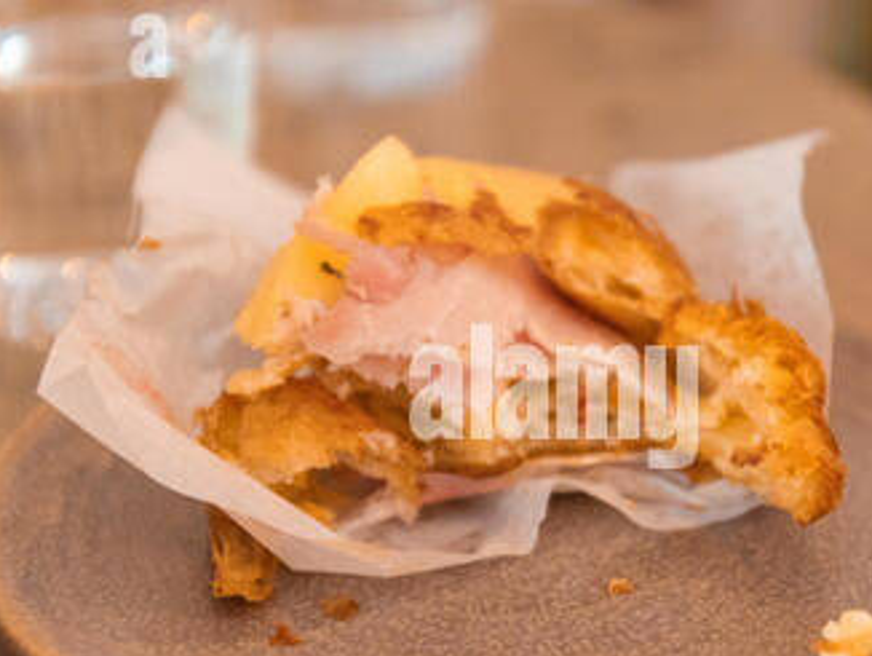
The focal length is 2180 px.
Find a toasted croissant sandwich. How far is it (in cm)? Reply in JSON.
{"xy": [525, 293], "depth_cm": 43.3}
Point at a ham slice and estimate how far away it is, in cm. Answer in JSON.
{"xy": [440, 309], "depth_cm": 42.7}
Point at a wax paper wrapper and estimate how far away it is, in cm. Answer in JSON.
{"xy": [223, 258], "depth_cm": 46.3}
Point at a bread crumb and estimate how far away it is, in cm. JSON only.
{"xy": [857, 643], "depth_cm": 37.4}
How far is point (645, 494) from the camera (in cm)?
43.7
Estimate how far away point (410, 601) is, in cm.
40.3
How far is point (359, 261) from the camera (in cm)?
42.6
